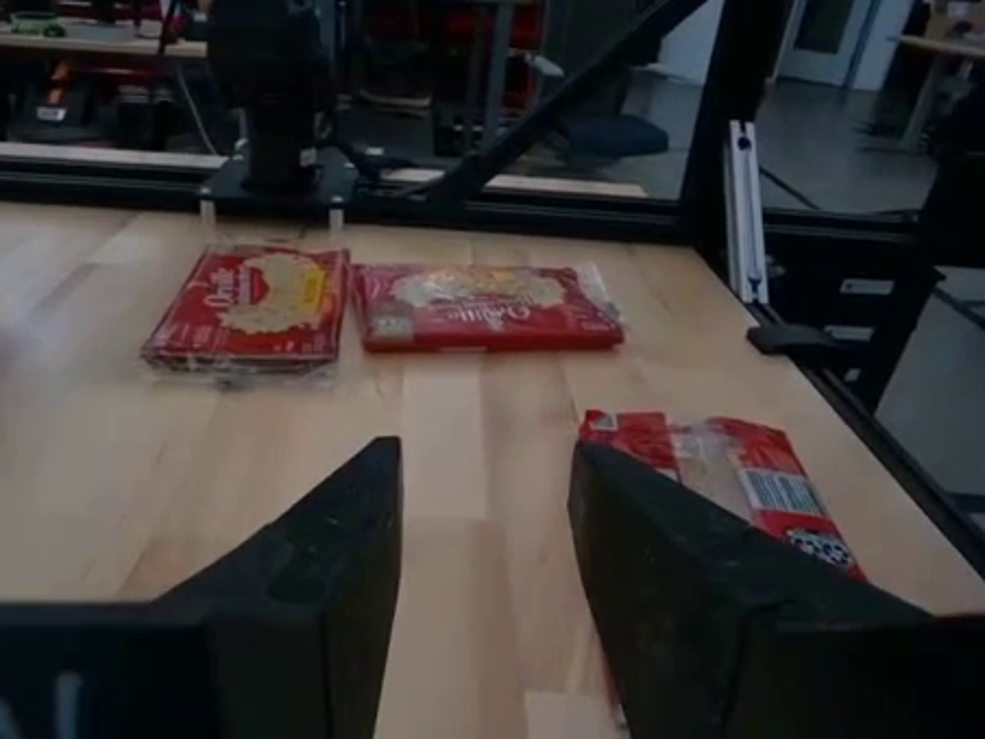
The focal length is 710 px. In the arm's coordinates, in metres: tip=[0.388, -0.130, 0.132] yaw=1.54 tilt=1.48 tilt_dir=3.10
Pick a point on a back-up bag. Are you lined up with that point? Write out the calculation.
Back-up bag: pixel (724, 478)
Going straight down, the gripper lands: below the image
Error right in the image ≈ 0.129 m
Error up in the image ≈ 0.166 m
Image right, in the arm's axes = (cos(yaw), sin(yaw)) = (cos(1.54), sin(1.54)) = (0.031, 1.000)
Image up, in the arm's axes = (-sin(yaw), cos(yaw)) = (-1.000, 0.031)
Move = error right × image right + error up × image up = 0.129 × (0.031, 1.000) + 0.166 × (-1.000, 0.031) = (-0.162, 0.134) m
Goal = tip + move = (0.388, -0.130) + (-0.162, 0.134) = (0.226, 0.004) m
Distance to move = √((-0.162)² + 0.134²) = 0.210 m
Lined up (within 0.02 m)? 0.210 ≥ 0.02, so no
